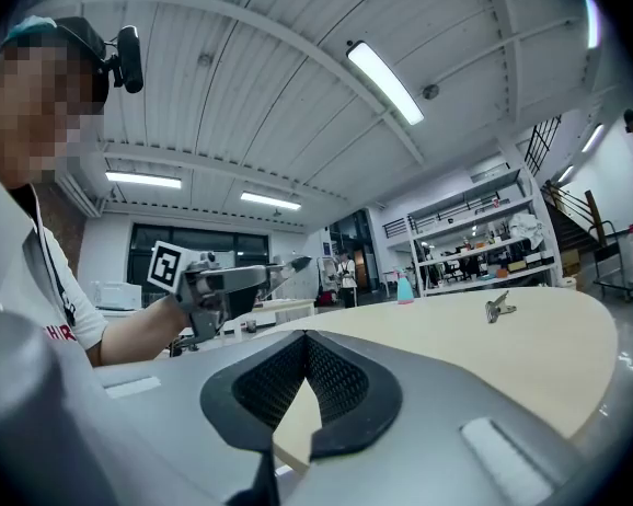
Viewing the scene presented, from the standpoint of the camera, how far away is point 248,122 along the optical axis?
59.62 inches

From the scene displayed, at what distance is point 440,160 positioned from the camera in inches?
92.51

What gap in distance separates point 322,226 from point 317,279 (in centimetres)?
153.1

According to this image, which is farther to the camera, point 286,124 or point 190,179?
point 190,179

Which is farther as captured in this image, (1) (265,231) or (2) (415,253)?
(1) (265,231)

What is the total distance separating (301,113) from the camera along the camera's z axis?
154.2 cm

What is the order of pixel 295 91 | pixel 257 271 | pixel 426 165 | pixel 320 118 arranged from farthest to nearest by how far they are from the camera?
1. pixel 426 165
2. pixel 320 118
3. pixel 295 91
4. pixel 257 271

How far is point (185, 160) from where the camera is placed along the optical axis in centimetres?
164.6

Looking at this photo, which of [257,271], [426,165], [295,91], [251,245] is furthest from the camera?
[251,245]

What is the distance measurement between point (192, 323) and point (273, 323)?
3.935 metres

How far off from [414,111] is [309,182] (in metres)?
2.036

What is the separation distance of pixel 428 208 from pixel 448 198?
33.4 centimetres

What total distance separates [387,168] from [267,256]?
3612 mm

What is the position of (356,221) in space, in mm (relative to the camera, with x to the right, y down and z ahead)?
(1401, -1081, 5641)

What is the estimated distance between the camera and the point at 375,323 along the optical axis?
529 mm

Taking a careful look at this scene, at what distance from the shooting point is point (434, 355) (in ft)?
0.743

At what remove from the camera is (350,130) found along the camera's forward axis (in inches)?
73.92

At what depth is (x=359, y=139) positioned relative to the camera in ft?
6.693

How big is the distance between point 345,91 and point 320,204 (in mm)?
2507

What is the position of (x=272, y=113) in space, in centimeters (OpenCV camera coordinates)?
(-48.5, -157.8, 147.3)

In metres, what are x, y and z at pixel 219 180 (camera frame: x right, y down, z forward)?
(-1.643, -1.233, 2.394)

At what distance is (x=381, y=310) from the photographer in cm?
72.5

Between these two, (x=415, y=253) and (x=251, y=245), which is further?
(x=251, y=245)
